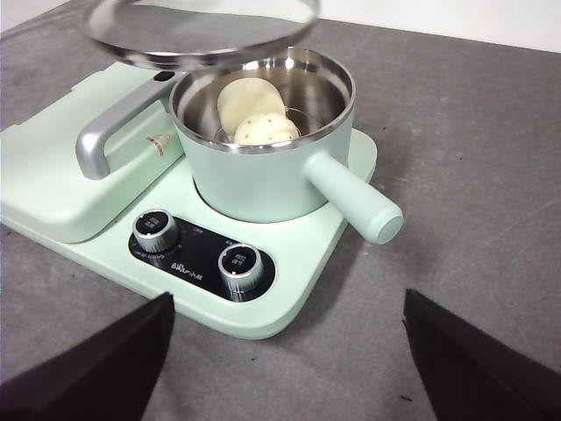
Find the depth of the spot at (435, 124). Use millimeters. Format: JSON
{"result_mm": 524}
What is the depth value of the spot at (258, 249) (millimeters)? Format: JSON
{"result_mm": 330}
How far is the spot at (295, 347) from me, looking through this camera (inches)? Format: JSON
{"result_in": 12.9}
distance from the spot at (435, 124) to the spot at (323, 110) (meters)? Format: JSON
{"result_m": 0.221}
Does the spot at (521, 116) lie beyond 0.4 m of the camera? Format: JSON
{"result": true}
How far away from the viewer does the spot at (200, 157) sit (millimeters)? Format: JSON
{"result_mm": 316}
